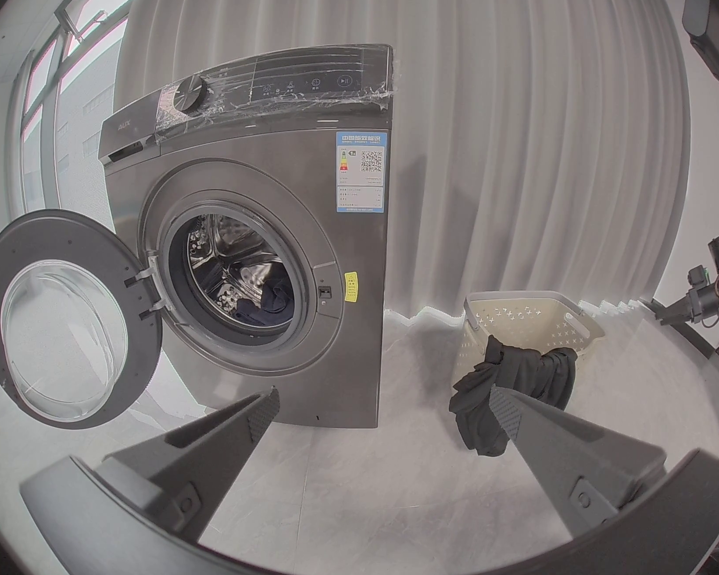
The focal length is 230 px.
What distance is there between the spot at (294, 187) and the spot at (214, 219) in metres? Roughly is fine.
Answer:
roughly 0.52 meters
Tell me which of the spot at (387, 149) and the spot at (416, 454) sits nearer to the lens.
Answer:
The spot at (387, 149) is in front.
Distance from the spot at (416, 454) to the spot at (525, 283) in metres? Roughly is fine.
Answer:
Approximately 0.91 meters.
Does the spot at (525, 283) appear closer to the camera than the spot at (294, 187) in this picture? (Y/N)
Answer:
N.
